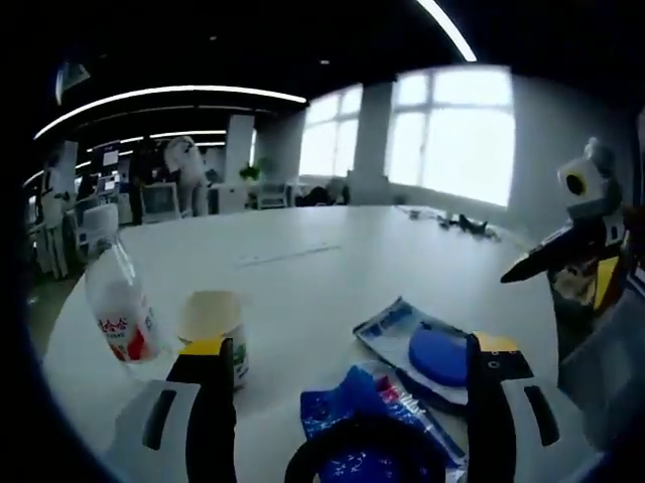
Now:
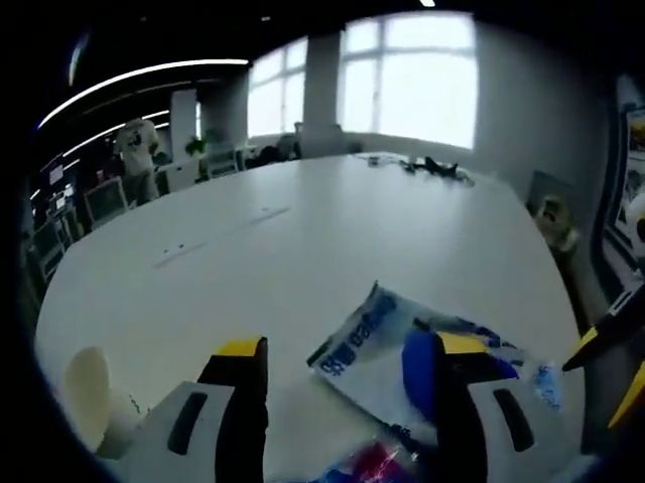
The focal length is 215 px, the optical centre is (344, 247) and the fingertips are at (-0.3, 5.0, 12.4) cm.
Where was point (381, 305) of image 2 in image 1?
[402, 310]
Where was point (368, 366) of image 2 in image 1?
[389, 340]
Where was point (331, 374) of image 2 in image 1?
[366, 339]
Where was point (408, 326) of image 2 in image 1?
[417, 324]
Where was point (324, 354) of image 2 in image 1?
[363, 327]
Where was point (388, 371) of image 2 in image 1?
[400, 345]
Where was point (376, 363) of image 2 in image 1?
[394, 339]
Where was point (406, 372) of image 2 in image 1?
[411, 348]
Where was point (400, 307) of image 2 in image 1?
[414, 313]
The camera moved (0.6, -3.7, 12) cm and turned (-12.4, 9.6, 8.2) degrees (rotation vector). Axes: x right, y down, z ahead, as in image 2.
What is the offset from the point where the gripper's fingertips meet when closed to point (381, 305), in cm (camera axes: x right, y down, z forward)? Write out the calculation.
Same point in image 1: (402, 310)
Lens distortion: small
Without the rotation = (402, 310) rotated by (12.4, -9.6, -8.2) degrees = (368, 255)
Disparity in y = 255 - 305 = -50 px
Pixels from centre = 255 - 247 = 8 px
Depth = (focal length * move down - pixels from centre * move ahead) / disparity = (215 * (-3.7) - 8 * 12) / (-50) = (-795.5 - 96) / (-50) = -891.5 / (-50) = 17.8 cm
Right of the camera ~ 3.2 cm
Down from the camera ~ 5.0 cm
Offset = (right, down, depth) - fingertips = (3.2, 5.0, 17.8) - (-0.3, 5.0, 12.4) = (3.5, 0.0, 5.4) cm
Would closing now pinch that exact spot? no
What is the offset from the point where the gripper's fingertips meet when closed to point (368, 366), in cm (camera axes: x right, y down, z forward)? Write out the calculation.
Same point in image 1: (389, 340)
Lens distortion: significant, but it mostly cancels in the depth
Without the rotation = (389, 340) rotated by (12.4, -9.6, -8.2) degrees = (359, 283)
Disparity in y = 283 - 366 = -83 px
Pixels from centre = 283 - 247 = 36 px
Depth = (focal length * move down - pixels from centre * move ahead) / disparity = (215 * (-3.7) - 36 * 12) / (-83) = (-795.5 - 432) / (-83) = -1227.5 / (-83) = 14.8 cm
Right of the camera ~ 1.9 cm
Down from the camera ~ 9.3 cm
Offset = (right, down, depth) - fingertips = (1.9, 9.3, 14.8) - (-0.3, 5.0, 12.4) = (2.2, 4.3, 2.4) cm
Would closing now pinch that exact spot? no
